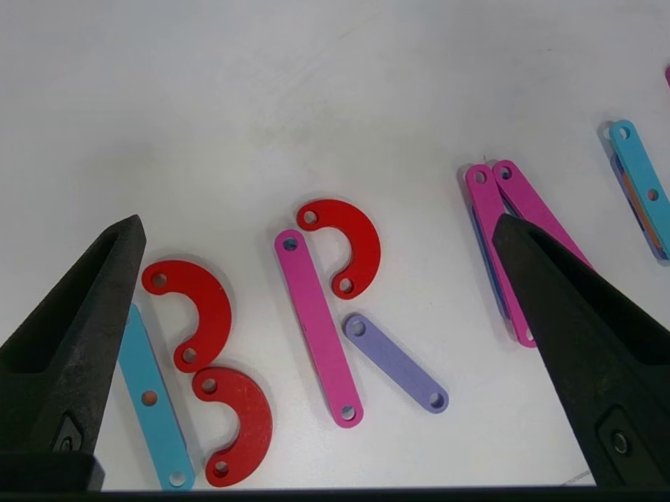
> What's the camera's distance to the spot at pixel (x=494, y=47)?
roughly 13.7 inches
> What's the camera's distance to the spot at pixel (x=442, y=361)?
roughly 12.4 inches
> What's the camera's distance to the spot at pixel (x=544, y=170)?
roughly 13.7 inches
